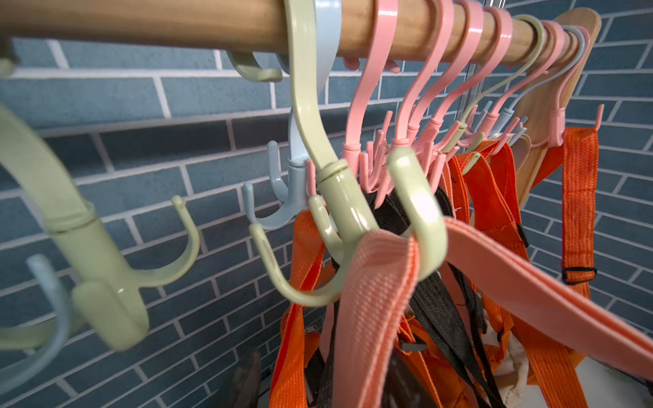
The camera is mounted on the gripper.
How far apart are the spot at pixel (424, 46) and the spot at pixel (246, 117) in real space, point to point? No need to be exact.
My estimate is 0.22 meters.
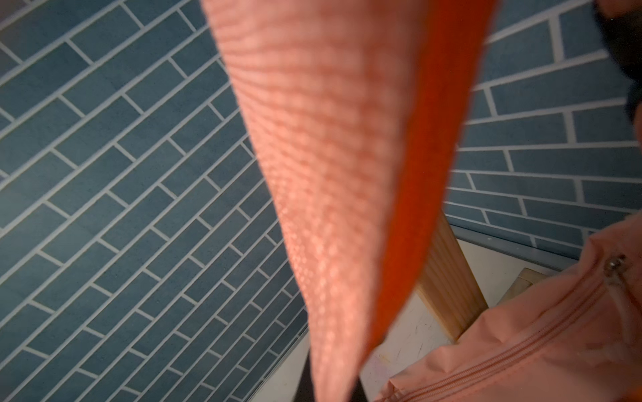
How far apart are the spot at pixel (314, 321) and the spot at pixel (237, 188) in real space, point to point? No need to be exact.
My estimate is 0.41 meters.
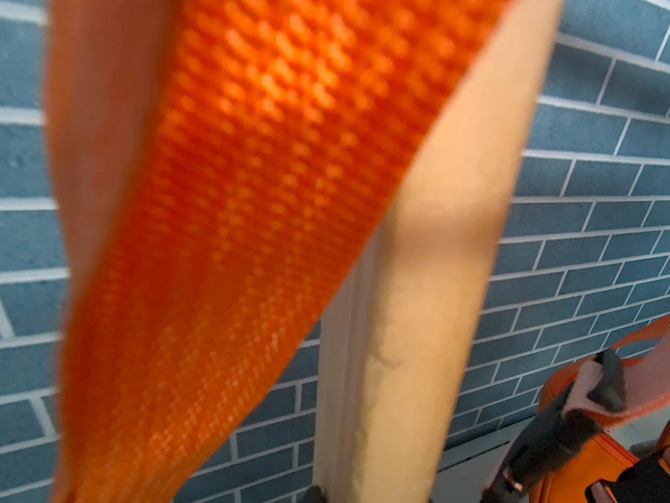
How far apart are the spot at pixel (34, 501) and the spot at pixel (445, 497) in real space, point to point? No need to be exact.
My estimate is 0.41 meters.
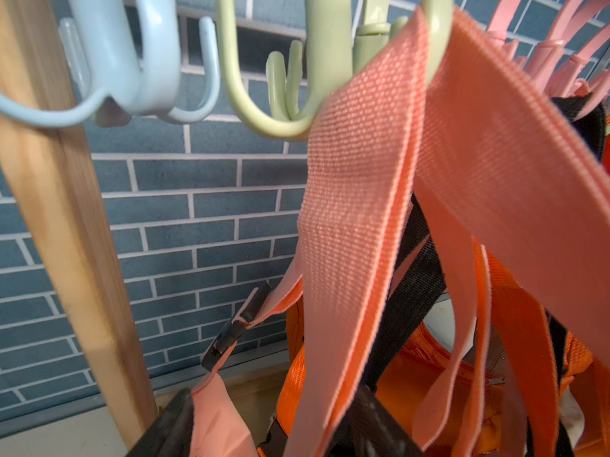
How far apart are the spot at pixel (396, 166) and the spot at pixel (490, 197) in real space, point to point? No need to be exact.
My estimate is 0.04 meters.
